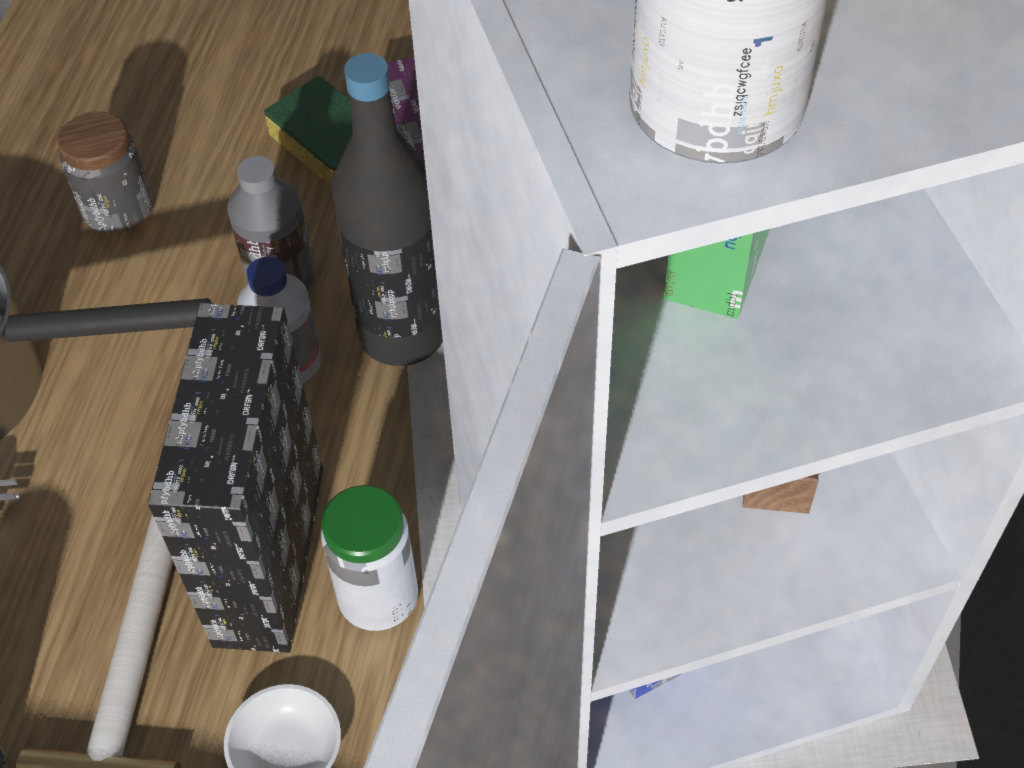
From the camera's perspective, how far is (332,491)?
3.815 ft

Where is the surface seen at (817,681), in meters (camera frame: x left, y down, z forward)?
(-0.220, 0.214, 1.047)

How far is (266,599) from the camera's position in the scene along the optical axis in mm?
1011

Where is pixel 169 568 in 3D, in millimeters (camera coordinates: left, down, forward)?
(261, 141, 1109)

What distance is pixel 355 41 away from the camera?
1.464 metres

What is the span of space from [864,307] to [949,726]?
0.431 meters

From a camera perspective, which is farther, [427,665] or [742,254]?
[742,254]

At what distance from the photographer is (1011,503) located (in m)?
0.802

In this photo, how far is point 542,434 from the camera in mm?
480

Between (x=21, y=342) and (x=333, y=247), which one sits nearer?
(x=21, y=342)

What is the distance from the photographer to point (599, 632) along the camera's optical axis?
85.8 cm

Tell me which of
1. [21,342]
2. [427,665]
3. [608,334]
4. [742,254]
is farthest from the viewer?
[21,342]

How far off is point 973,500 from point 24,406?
768 mm

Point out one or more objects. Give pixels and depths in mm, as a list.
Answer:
- box [240, 477]: 921 mm
- bottle [385, 225]: 1083 mm

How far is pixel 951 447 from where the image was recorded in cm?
83.9

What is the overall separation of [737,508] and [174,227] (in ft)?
2.147

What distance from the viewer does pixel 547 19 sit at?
0.580 metres

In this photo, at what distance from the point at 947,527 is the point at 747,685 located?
23.6cm
